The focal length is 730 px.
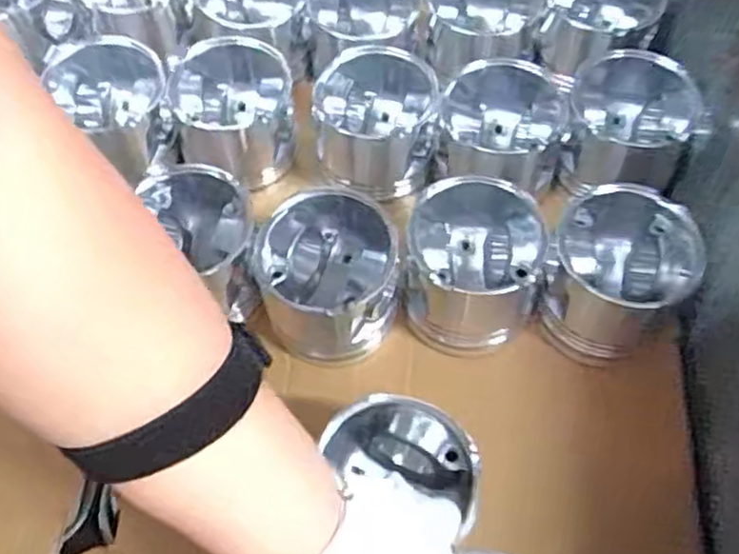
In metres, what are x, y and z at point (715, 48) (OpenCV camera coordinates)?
(0.296, -0.196, 0.627)

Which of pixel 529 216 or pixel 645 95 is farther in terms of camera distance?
pixel 645 95

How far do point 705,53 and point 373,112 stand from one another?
11.47 inches

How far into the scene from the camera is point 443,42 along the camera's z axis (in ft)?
2.07

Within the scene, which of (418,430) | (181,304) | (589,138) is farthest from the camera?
(589,138)

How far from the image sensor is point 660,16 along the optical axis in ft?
1.96

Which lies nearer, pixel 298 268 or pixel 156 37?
pixel 298 268

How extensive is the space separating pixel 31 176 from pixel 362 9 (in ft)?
1.68

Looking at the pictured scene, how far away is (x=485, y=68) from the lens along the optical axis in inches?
23.22

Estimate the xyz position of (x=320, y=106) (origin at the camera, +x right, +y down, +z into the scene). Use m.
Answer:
(-0.037, -0.131, 0.557)

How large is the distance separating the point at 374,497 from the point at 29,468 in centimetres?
27.2

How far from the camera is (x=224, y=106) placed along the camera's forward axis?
60.6 cm

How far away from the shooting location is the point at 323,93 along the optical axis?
56.7cm

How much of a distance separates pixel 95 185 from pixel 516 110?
43.0 cm

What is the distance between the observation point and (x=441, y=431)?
43.0cm

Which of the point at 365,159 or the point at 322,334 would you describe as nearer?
the point at 322,334

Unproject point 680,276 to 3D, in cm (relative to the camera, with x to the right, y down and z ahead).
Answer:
(20.2, 0.0, 47.5)

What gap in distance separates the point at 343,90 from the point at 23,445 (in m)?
0.35

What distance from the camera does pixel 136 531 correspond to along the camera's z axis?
48.5cm

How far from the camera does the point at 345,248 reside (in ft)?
1.77

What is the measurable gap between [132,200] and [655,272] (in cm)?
36.3

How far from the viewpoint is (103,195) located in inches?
9.48

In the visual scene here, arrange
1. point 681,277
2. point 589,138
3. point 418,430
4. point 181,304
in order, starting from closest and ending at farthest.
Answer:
1. point 181,304
2. point 418,430
3. point 681,277
4. point 589,138
